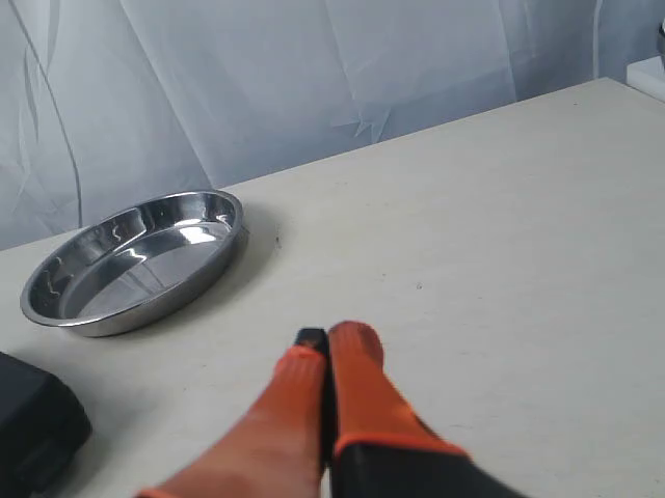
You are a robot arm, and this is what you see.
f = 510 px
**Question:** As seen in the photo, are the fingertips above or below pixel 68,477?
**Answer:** The fingertips appear above pixel 68,477 in the photo.

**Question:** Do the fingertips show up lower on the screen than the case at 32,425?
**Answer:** No.

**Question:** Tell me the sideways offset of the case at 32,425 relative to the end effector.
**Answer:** I'd say 19.6cm left.

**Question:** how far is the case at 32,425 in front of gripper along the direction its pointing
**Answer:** Still 17.7cm.

